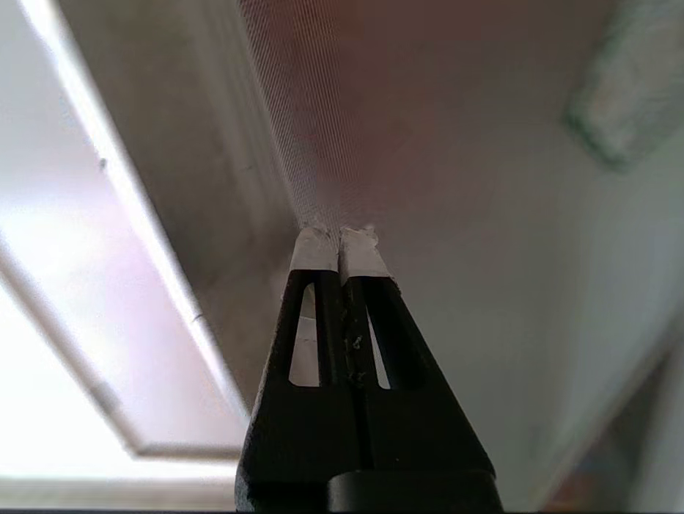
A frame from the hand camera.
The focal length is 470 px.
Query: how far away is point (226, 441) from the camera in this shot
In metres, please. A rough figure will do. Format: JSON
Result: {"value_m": 1.3}
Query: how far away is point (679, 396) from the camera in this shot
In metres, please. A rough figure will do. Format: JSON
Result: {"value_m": 0.8}
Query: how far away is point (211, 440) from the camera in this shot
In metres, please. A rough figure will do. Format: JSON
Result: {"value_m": 1.3}
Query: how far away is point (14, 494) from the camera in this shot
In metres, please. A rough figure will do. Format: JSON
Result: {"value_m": 1.6}
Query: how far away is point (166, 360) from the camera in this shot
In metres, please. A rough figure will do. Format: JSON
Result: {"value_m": 1.2}
